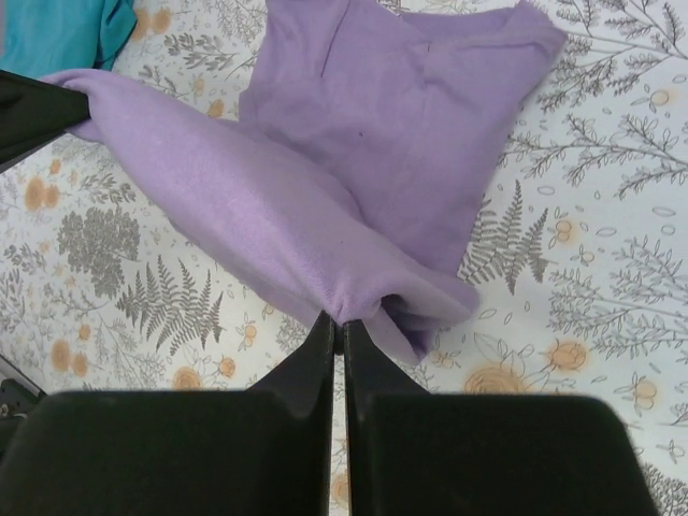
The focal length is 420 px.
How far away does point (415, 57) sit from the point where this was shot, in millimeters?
326 mm
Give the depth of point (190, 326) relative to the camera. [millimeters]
418 mm
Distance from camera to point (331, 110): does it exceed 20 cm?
yes
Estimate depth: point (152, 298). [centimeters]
44.6 cm
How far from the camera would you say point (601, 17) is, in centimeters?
27.1 cm
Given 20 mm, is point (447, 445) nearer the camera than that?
no
